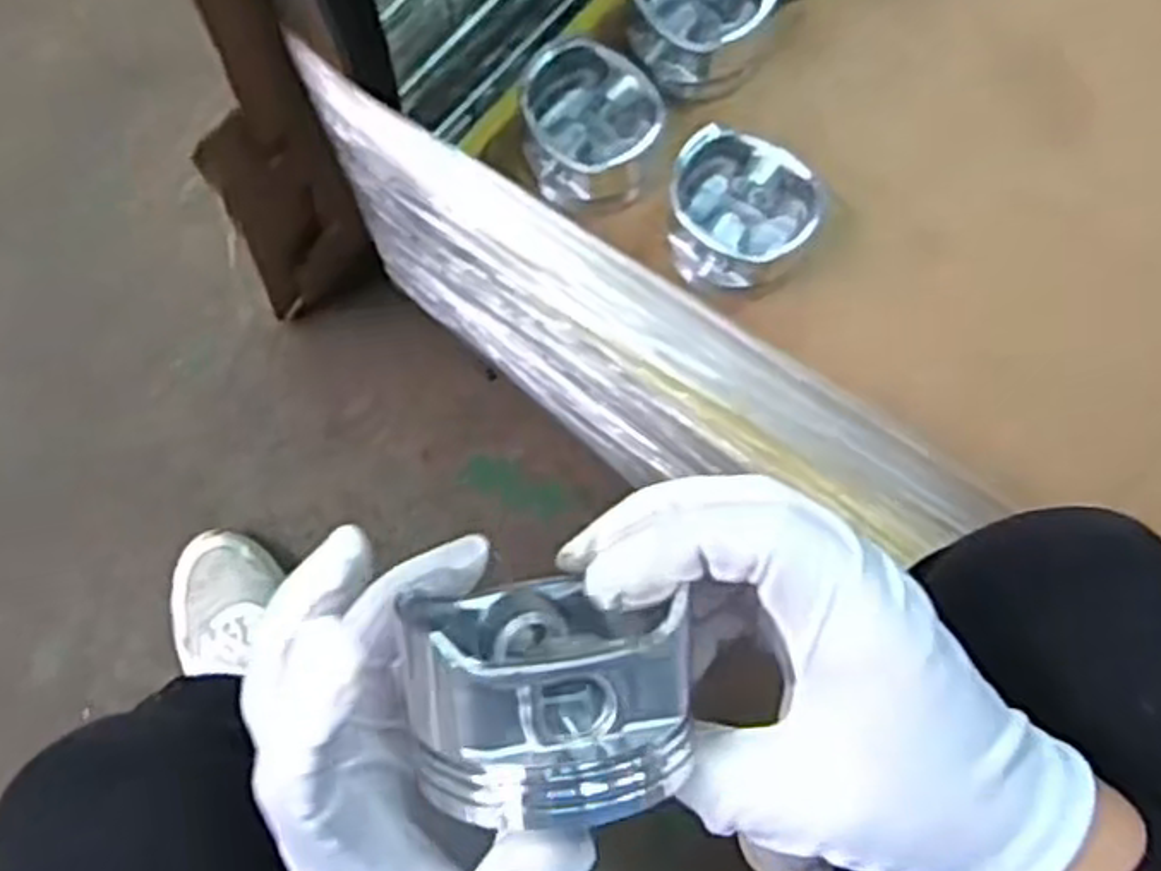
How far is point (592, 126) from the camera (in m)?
0.588
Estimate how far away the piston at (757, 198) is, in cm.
60.3
